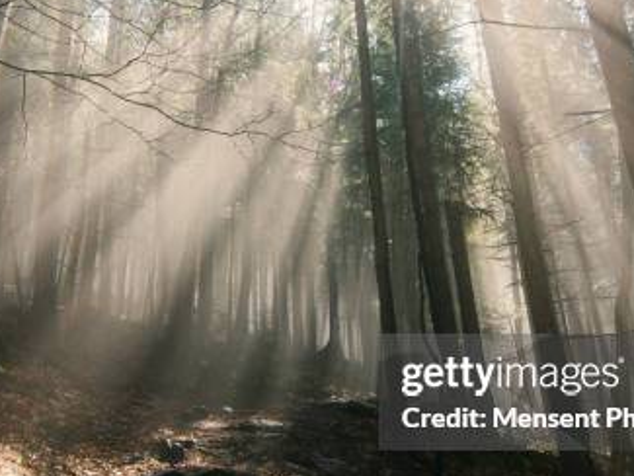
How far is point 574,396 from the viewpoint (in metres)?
9.41

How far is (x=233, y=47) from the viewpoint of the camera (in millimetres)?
19219

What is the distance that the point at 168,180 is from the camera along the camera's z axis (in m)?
20.8

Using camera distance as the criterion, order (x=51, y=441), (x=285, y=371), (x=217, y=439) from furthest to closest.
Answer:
(x=285, y=371)
(x=217, y=439)
(x=51, y=441)

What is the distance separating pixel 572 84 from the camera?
63.2 feet

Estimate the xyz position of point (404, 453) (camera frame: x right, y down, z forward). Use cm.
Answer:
(137, 342, 953)

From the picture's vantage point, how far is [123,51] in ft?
67.1

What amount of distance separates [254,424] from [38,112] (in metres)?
11.4

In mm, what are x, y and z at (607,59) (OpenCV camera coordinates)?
(2422, -1493, 5311)

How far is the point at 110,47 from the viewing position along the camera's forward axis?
1856cm

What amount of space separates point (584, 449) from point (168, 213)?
18.1m

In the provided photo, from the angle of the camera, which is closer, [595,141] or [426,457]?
[426,457]

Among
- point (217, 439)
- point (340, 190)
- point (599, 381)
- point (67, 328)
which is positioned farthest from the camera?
point (340, 190)

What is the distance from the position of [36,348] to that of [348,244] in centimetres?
1663

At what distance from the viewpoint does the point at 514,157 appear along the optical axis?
9.42 m

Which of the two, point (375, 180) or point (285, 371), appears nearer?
point (375, 180)

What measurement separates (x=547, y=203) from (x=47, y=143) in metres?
18.5

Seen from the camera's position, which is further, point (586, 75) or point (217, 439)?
point (586, 75)

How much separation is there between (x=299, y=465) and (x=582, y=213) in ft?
57.3

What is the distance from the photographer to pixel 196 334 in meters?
19.3

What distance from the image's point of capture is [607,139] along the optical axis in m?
17.6

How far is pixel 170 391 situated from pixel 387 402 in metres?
6.33

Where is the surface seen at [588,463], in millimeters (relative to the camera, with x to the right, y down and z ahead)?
(3591, 3015, 8211)
